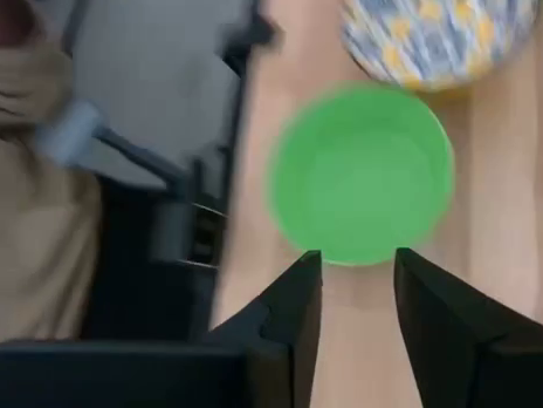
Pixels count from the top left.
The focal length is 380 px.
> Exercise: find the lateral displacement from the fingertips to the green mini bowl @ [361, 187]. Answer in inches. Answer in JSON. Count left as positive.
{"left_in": -0.8}
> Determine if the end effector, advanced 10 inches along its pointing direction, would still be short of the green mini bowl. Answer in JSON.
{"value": false}
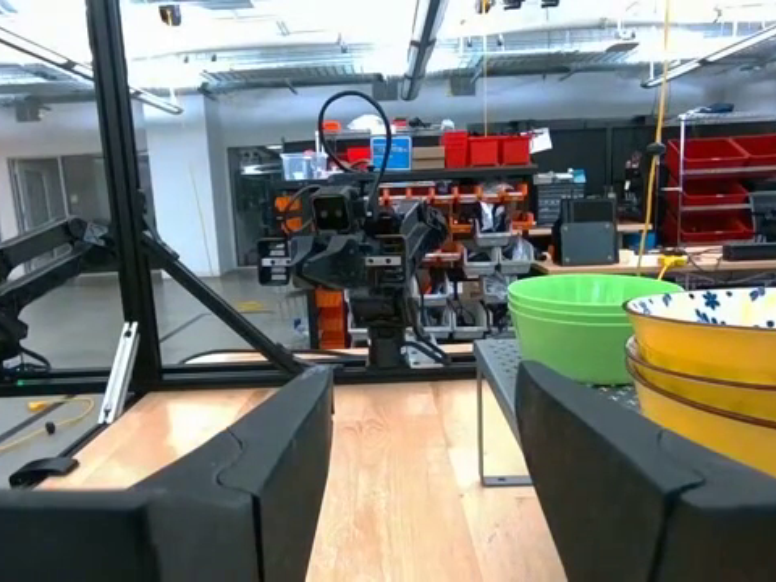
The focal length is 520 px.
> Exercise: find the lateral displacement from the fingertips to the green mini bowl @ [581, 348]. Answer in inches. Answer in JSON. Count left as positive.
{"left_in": -5.4}
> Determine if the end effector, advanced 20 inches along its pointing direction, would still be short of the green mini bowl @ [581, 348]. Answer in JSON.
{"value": false}
